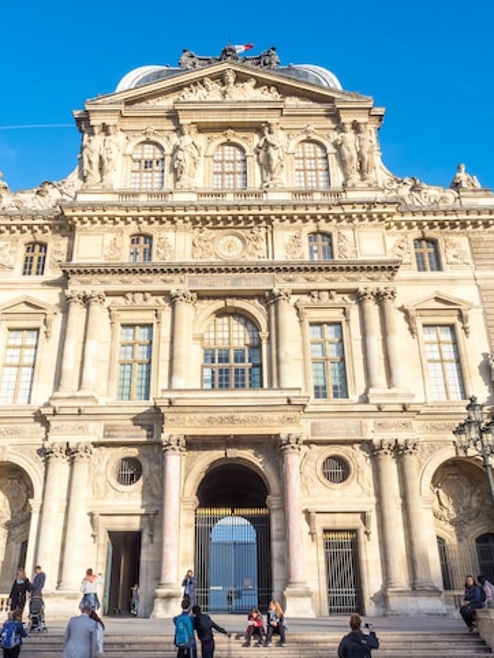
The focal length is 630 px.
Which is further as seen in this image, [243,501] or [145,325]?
[243,501]

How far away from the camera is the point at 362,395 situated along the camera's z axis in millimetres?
27336

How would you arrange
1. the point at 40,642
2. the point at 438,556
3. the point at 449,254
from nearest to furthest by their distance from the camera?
1. the point at 40,642
2. the point at 438,556
3. the point at 449,254

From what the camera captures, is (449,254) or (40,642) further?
(449,254)

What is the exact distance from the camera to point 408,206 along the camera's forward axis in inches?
1241

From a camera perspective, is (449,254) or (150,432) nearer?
(150,432)

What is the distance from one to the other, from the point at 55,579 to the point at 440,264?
72.4 feet

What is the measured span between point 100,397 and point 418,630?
15.3m

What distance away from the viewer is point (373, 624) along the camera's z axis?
20606mm

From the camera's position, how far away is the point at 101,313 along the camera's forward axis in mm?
28541

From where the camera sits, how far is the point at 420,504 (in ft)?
84.7

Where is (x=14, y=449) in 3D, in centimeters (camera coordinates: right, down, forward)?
(-975, 506, 2643)

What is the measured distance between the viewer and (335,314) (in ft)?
95.3

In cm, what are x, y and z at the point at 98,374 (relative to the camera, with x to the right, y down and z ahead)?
(-649, 200, 2765)

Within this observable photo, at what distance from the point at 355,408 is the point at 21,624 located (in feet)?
54.0

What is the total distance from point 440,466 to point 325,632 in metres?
11.6

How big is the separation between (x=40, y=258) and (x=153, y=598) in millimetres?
16566

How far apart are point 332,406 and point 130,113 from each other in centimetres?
1889

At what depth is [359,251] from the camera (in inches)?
1172

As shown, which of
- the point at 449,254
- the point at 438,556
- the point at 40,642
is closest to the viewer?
the point at 40,642

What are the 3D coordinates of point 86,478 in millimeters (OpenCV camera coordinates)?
(-6516, 6065, 25693)

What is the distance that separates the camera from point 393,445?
85.5ft

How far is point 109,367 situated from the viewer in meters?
27.9
